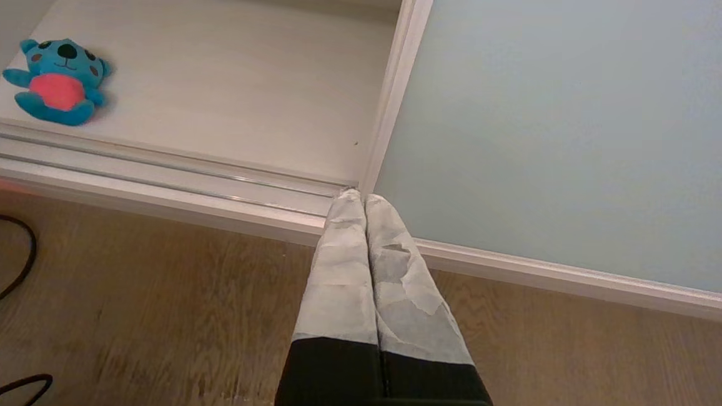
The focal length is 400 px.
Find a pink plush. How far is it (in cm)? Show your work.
Position in the image: (60, 88)
Opposite edges: (53, 107), (61, 74)
Span in pixels = sqrt((61 - 53)**2 + (107 - 74)**2) = 34 px
Real span ~ 6.1 cm
Depth = focal length * real span / span in pixels = 400 * 6.1 / 34 = 71.8 cm
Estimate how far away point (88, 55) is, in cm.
75.1
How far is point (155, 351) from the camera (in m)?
0.669
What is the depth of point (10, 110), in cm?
75.5
